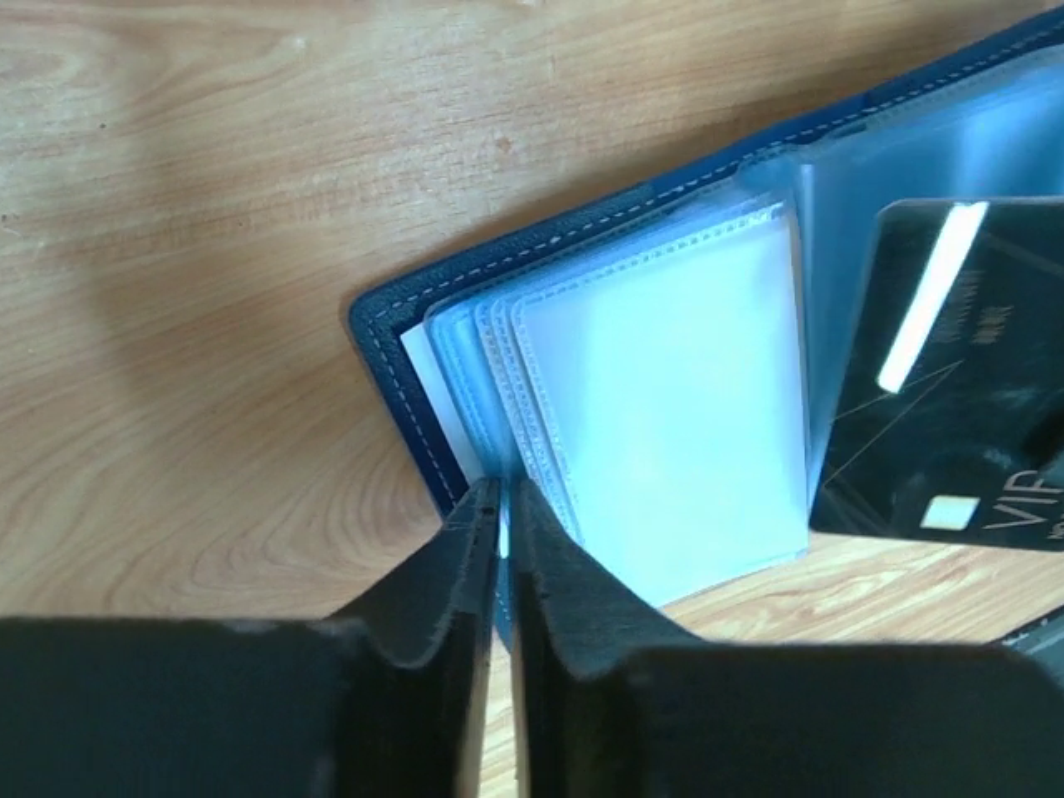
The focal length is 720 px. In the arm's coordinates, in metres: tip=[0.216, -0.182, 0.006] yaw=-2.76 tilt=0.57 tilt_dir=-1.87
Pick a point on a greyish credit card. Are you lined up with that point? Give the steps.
Greyish credit card: pixel (1028, 320)
Spot straight below the gripper: (490, 479)
Offset right in the image ≈ 0.081 m
Offset up in the image ≈ 0.043 m
Image right, in the arm's axes = (cos(yaw), sin(yaw)) = (cos(-2.76), sin(-2.76)) = (-0.928, -0.372)
Image up, in the arm's axes = (-sin(yaw), cos(yaw)) = (0.372, -0.928)
Move = offset right * image right + offset up * image up = 0.081 * (-0.928, -0.372) + 0.043 * (0.372, -0.928) = (-0.059, -0.070) m
Target = tip + move = (0.216, -0.182) + (-0.059, -0.070) = (0.157, -0.252) m
Distance to move = sqrt((-0.059)^2 + (-0.070)^2) = 0.092 m
Lined up (within 0.02 m)? 0.092 >= 0.02, so no
